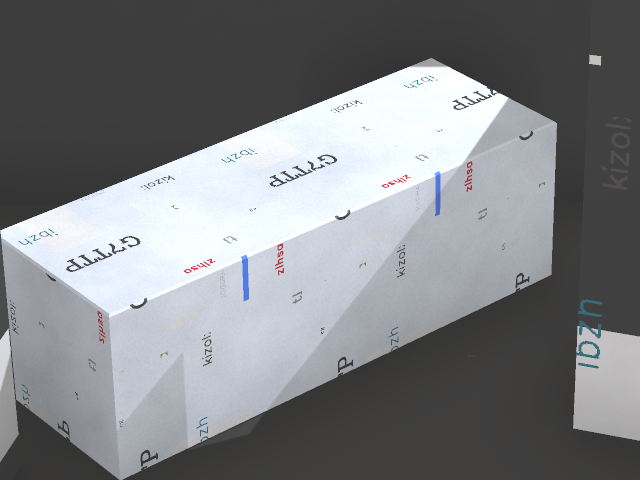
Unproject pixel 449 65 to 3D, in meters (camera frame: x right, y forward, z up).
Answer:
(0.052, 1.013, 0.069)

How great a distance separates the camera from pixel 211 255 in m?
0.880

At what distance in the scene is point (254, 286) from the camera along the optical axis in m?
0.888

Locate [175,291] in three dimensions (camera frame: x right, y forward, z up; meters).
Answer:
(-0.049, 0.864, -0.017)

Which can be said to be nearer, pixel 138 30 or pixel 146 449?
pixel 146 449

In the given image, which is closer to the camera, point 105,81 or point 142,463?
point 142,463

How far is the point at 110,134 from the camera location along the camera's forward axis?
1031mm

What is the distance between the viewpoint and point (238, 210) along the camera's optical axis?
90.6 centimetres

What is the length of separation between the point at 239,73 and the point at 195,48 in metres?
0.021

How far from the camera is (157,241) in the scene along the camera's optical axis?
0.889 metres

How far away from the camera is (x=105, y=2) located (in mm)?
1000

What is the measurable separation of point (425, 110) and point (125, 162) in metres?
0.139

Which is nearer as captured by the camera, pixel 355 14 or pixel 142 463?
pixel 142 463

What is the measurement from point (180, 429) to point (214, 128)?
176mm

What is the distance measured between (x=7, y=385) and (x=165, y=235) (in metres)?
0.077

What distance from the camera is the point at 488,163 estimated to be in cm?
94.3

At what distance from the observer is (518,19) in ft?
3.286

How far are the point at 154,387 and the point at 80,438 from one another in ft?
0.129

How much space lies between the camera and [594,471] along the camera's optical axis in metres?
0.885

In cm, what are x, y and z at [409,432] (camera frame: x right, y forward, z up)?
(3.2, 90.7, -6.9)

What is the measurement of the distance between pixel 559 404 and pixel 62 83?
0.809 ft
